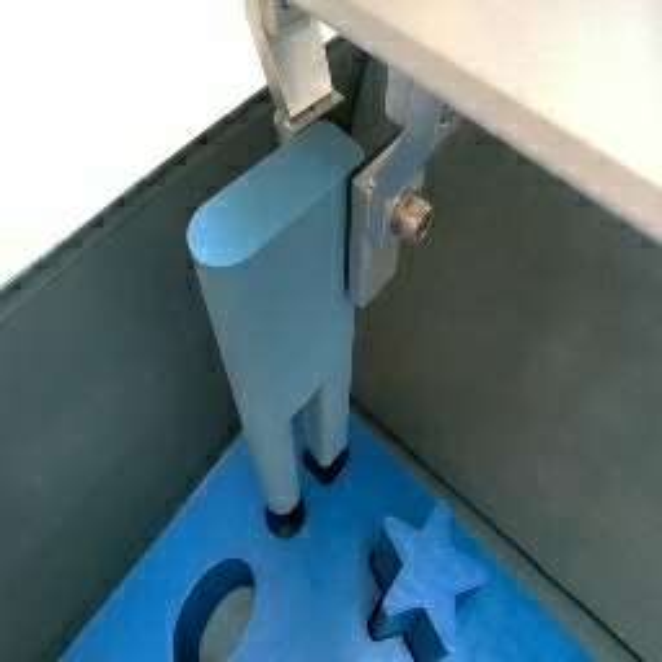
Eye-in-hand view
the spot at <417, 585> depth from viewpoint	15.8 cm
dark blue star-shaped peg position in the image	<427, 575>
the spot at <218, 471> or the spot at <528, 598> nearer camera	The spot at <528, 598>
